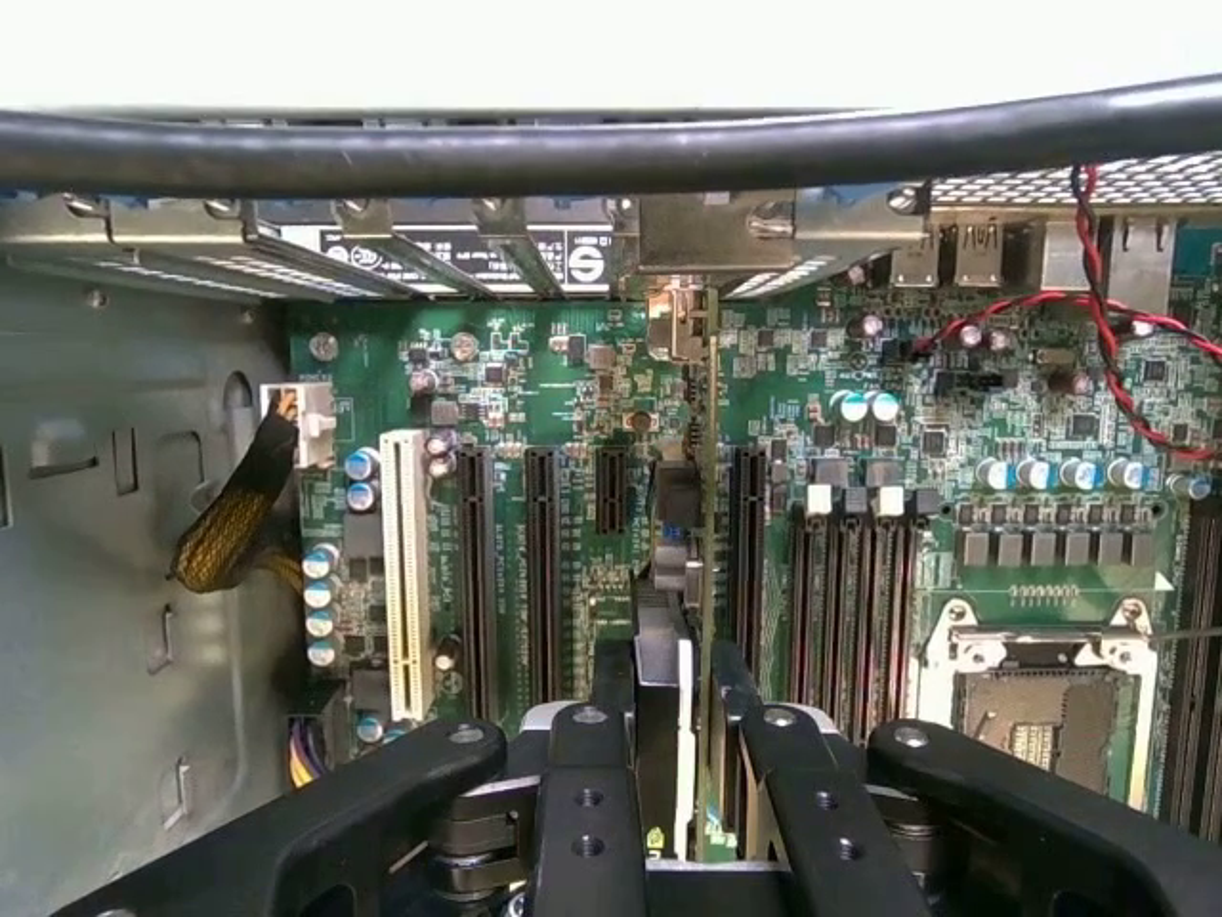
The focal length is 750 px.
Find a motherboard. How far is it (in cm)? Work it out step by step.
Pixel: (951, 543)
Opposite edges: (300, 493), (1192, 552)
Span in pixels = √((1192 - 300)² + (552 - 493)²) = 894 px
Actual span ≈ 27.7 cm
Distance from the camera = focal length · actual span / span in pixels = 750 · 27.7 / 894 = 23.2 cm
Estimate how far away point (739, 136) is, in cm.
7.1
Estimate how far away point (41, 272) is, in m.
0.128
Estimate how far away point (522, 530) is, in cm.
22.9
